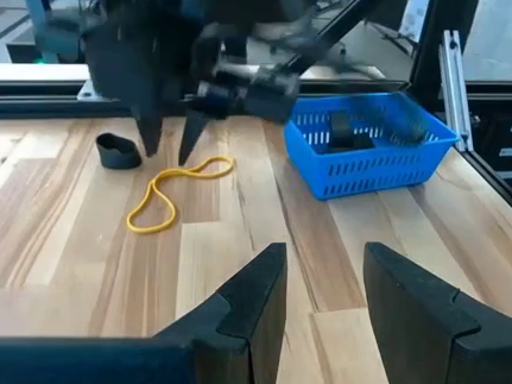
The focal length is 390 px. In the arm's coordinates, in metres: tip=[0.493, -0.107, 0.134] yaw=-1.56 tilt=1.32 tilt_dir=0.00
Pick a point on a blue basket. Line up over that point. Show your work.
Blue basket: pixel (359, 171)
Where the gripper would land: below the image
Error right in the image ≈ 0.053 m
Error up in the image ≈ 0.221 m
Image right, in the arm's axes = (cos(yaw), sin(yaw)) = (cos(-1.56), sin(-1.56)) = (0.011, -1.000)
Image up, in the arm's axes = (-sin(yaw), cos(yaw)) = (1.000, 0.011)
Move = error right × image right + error up × image up = 0.053 × (0.011, -1.000) + 0.221 × (1.000, 0.011) = (0.222, -0.051) m
New position = tip + move = (0.493, -0.107) + (0.222, -0.051) = (0.715, -0.158) m
Length of the move = √(0.222² + (-0.051)²) = 0.228 m
Lined up to begin with (within 0.02 m)? 0.228 ≥ 0.02, so no
